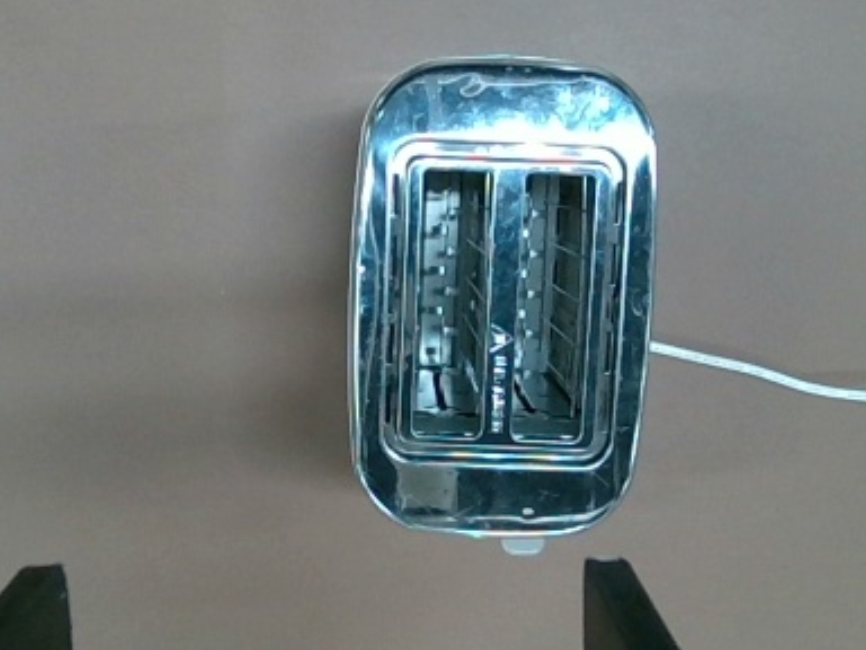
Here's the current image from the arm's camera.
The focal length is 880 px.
For a straight-on approach to the toaster at column 501, row 303, what lateral and vertical repositioning does the gripper need first? Use centimetres. A rough figure will do. Answer in a sentence.
It needs 8cm right and 0cm up.
Where along the depth axis is the toaster at column 501, row 303, counting from the camera? Use centimetres. A rough figure will do. Answer in a sentence.
The toaster at column 501, row 303 sits about 46cm away.
